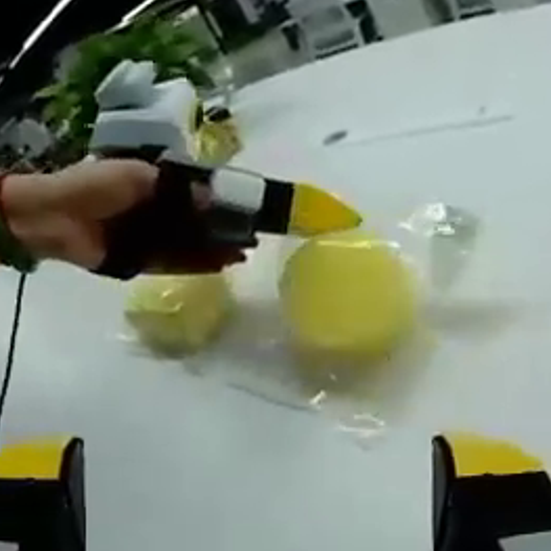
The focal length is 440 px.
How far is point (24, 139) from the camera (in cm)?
513.7
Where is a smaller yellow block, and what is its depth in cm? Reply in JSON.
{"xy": [179, 309], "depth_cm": 34.8}
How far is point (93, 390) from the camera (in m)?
0.39
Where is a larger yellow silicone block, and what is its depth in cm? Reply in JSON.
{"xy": [348, 296], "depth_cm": 26.0}
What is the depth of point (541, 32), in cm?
58.5
